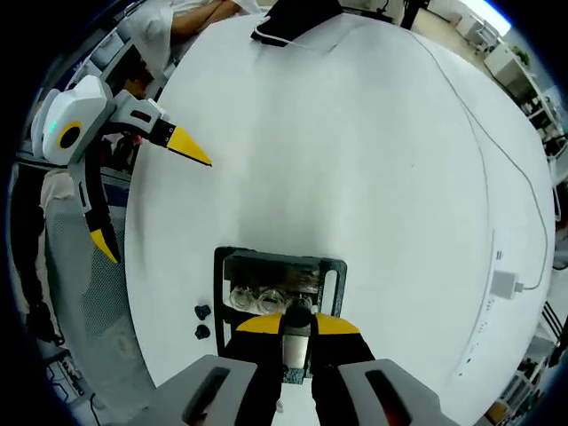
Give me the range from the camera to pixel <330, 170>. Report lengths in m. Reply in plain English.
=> Roughly 0.18 meters.
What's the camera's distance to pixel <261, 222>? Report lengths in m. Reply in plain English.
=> Around 0.19 meters.
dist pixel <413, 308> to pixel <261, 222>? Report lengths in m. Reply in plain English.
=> The distance is about 0.20 meters.
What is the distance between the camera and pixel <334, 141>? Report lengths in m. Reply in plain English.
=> The depth is 0.19 meters.
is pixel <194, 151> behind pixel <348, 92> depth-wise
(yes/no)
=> No.
